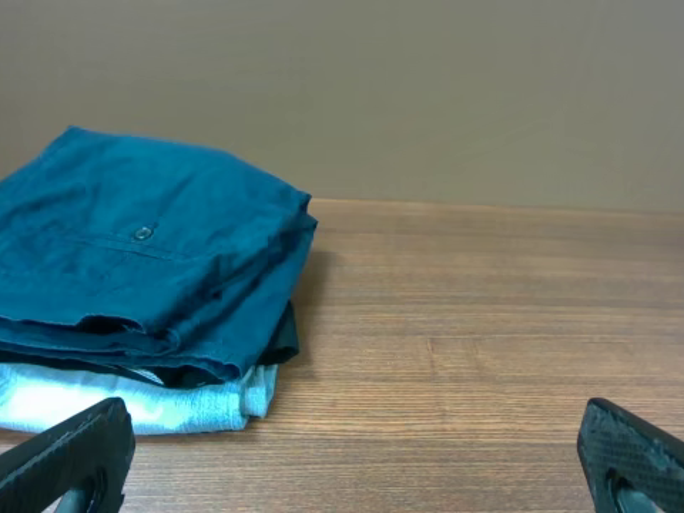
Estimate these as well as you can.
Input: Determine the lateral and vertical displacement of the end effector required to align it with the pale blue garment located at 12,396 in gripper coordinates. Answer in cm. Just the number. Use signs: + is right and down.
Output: [-20.9, 12.4]
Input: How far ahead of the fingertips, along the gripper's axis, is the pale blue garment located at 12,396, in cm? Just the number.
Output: 13.9
